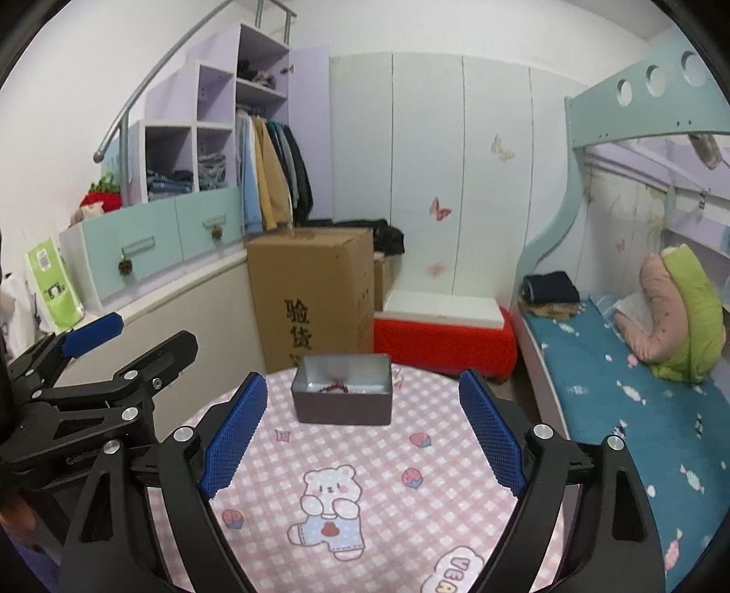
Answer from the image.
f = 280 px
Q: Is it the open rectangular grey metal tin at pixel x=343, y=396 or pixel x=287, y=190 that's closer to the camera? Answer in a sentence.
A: Comparing the open rectangular grey metal tin at pixel x=343, y=396 with pixel x=287, y=190, the nearer to the camera is the open rectangular grey metal tin at pixel x=343, y=396.
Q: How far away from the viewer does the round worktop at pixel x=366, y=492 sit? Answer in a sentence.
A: The z-distance from the camera to the round worktop at pixel x=366, y=492 is 0.292 metres.
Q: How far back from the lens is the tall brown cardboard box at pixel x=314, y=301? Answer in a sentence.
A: In camera coordinates, the tall brown cardboard box at pixel x=314, y=301 has a depth of 1.071 metres.
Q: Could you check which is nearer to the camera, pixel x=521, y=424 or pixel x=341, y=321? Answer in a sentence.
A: In the comparison between pixel x=521, y=424 and pixel x=341, y=321, the closer to the camera is pixel x=521, y=424.
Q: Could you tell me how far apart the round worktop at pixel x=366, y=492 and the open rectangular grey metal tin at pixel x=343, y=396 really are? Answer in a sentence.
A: Between the round worktop at pixel x=366, y=492 and the open rectangular grey metal tin at pixel x=343, y=396, the distance is 0.138 metres.
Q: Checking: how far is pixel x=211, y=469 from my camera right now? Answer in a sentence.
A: The camera is separated from pixel x=211, y=469 by 0.064 metres.
